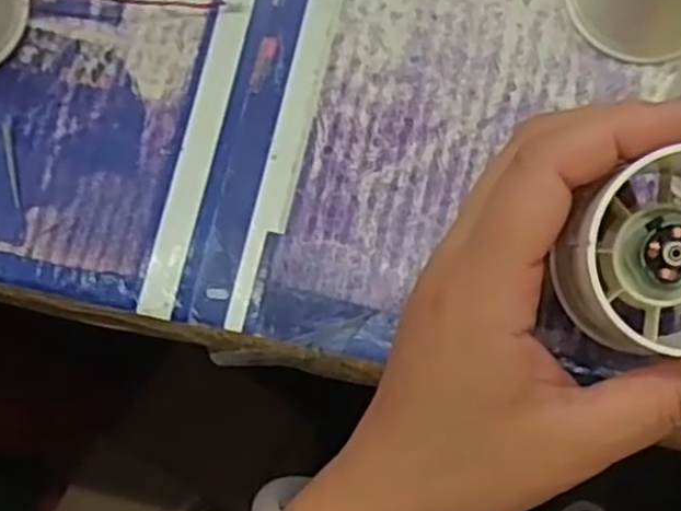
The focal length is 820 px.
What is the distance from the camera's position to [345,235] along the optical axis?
293 millimetres

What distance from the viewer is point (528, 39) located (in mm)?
304

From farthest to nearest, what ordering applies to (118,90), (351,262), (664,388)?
(118,90), (351,262), (664,388)

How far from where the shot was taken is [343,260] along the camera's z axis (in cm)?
29.1

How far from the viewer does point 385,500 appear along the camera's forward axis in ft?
0.764

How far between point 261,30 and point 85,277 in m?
0.110

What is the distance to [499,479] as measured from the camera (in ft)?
0.704

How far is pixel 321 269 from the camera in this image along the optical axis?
29.1cm

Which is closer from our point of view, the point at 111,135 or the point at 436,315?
the point at 436,315

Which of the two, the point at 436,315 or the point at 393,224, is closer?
the point at 436,315

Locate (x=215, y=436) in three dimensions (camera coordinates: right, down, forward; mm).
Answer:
(-125, 183, 822)

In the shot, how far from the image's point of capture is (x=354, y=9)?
31.6 centimetres

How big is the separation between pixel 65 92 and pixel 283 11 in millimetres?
85

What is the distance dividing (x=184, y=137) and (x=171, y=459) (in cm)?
56.1

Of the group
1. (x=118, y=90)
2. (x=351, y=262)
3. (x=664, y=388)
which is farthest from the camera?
(x=118, y=90)

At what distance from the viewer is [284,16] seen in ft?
1.039

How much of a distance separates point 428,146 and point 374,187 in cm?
2.4

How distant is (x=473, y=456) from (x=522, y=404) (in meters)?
0.020

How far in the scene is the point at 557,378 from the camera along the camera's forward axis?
218 millimetres

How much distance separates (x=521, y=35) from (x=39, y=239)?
0.188m

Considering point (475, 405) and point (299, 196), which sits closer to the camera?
point (475, 405)

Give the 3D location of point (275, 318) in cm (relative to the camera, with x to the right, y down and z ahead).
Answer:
(-2.2, 2.3, 28.8)

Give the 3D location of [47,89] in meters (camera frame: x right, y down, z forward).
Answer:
(-0.106, -0.059, 0.322)
